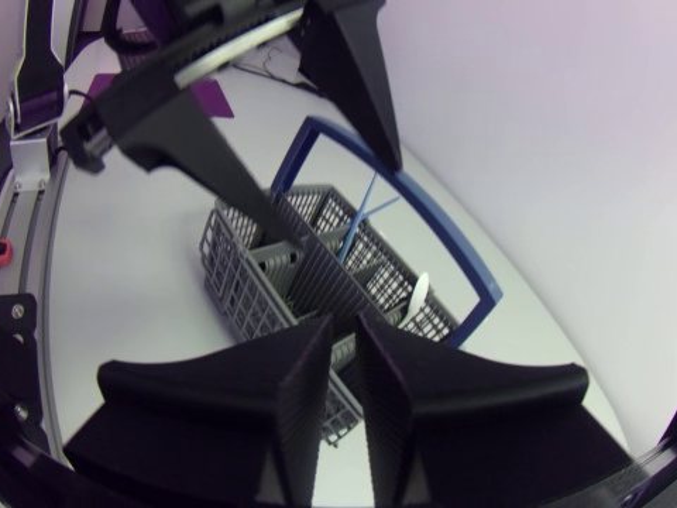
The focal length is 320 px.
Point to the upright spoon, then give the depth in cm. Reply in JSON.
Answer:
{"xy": [416, 295], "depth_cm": 28.9}

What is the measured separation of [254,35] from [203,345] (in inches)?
11.02

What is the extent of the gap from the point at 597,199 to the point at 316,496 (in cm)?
75.3

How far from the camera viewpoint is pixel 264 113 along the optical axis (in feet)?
2.34

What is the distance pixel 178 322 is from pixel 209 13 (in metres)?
0.29

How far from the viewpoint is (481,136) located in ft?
2.47

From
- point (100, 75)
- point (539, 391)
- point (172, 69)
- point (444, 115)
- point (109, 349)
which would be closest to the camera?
point (539, 391)

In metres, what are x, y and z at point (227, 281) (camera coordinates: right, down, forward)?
(-0.098, 0.025, 0.273)

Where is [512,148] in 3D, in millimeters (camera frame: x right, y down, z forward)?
(439, -261, 692)

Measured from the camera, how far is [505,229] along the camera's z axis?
29.21 inches

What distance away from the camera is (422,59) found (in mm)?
853

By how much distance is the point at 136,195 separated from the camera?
14.85 inches

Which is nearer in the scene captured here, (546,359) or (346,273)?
(346,273)

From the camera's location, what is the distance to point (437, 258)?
58.7cm

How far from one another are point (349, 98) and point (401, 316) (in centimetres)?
22.5

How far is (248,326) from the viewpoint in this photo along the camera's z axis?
0.27 meters

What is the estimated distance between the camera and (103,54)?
0.63 meters

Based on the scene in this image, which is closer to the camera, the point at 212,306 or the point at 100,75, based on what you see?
the point at 212,306
